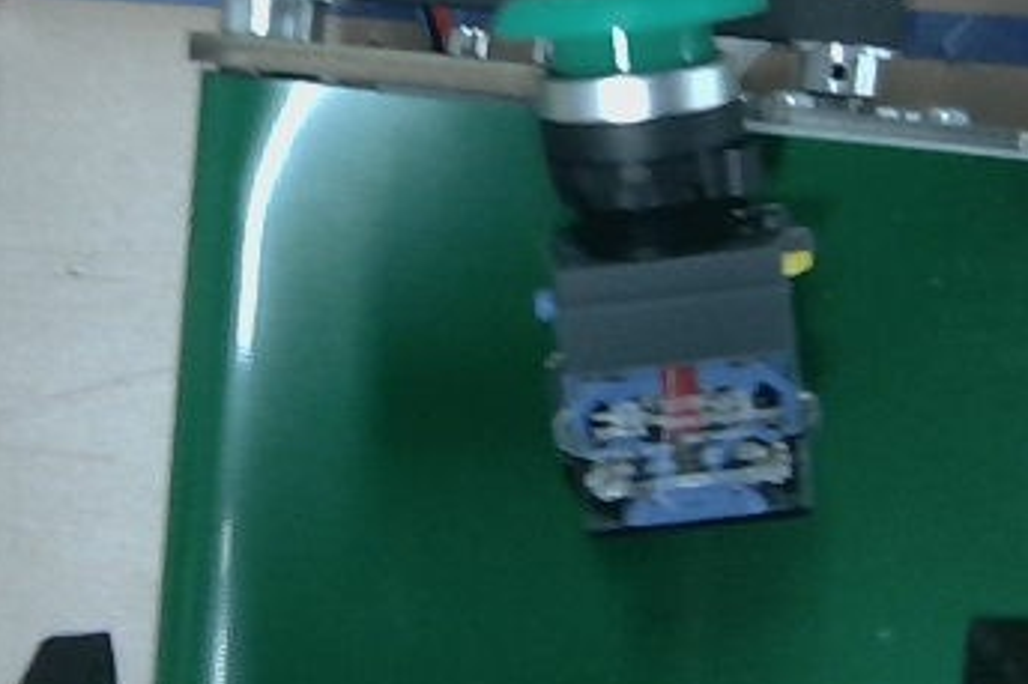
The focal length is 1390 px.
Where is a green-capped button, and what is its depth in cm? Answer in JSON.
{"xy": [629, 22], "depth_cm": 20.1}
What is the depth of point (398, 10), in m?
0.290
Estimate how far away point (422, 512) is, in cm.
22.6
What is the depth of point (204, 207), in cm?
22.9
